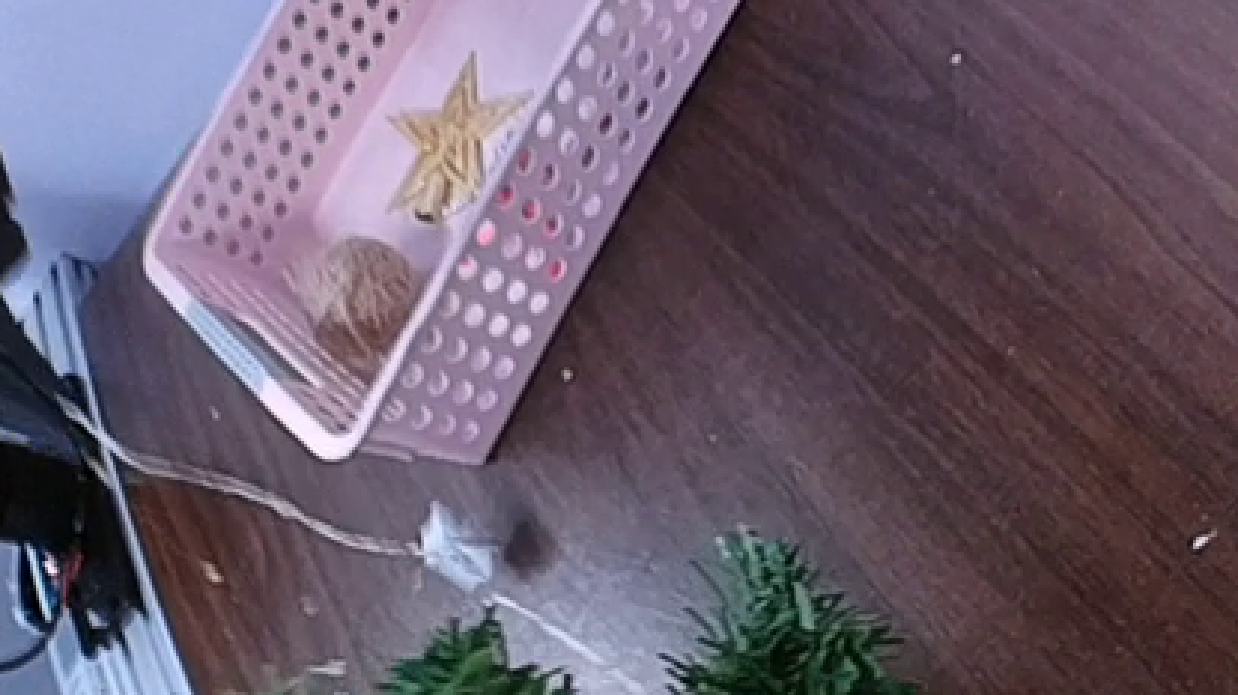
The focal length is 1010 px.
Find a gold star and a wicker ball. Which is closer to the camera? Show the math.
Gold star: pixel (445, 171), depth ≈ 47.1 cm
Wicker ball: pixel (353, 287), depth ≈ 41.5 cm
Depths: 41.5 < 47.1
Answer: wicker ball
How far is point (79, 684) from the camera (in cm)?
48.8
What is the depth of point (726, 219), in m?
0.402
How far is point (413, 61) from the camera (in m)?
0.515
